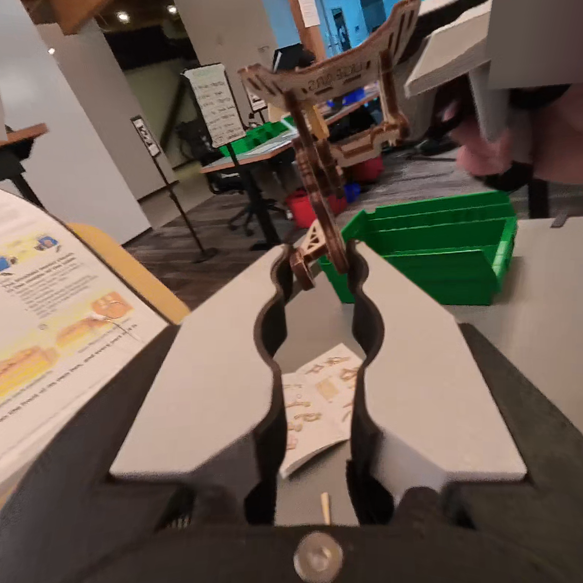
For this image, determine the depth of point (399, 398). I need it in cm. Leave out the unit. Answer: 7.4
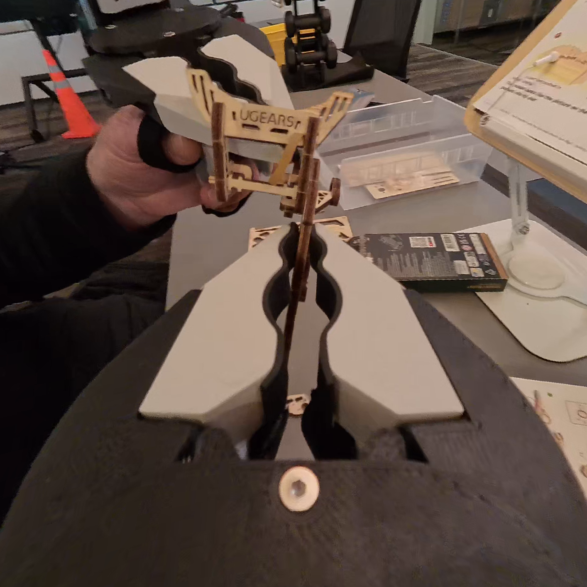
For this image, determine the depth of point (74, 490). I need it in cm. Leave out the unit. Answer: 5.7
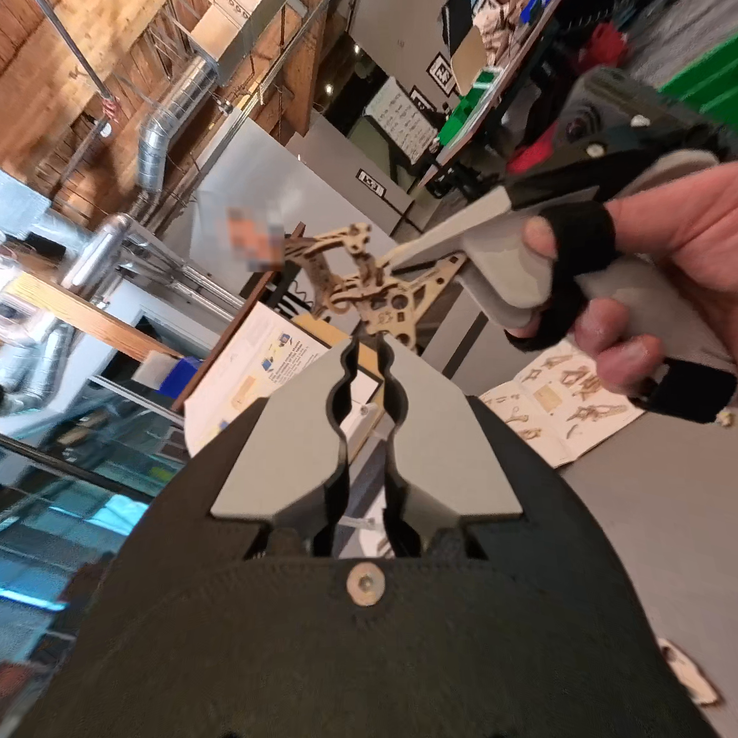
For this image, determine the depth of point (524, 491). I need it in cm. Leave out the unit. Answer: 6.7
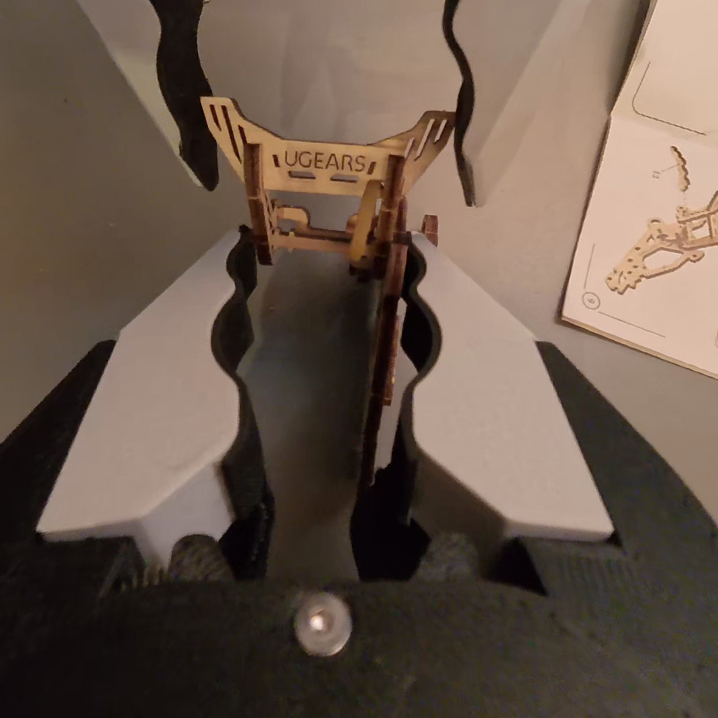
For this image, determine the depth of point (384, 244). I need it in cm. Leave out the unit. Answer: 11.8
